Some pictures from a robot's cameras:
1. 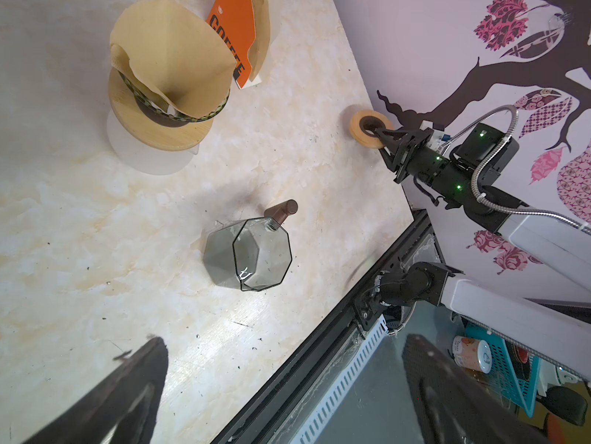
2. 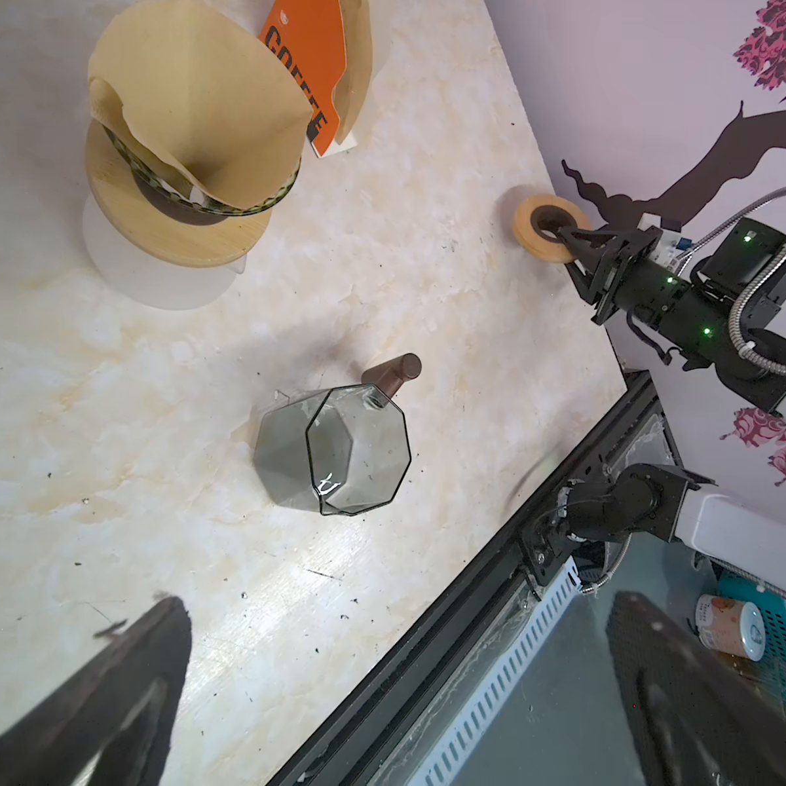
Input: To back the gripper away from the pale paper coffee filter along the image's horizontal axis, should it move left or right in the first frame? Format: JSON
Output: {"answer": "right"}
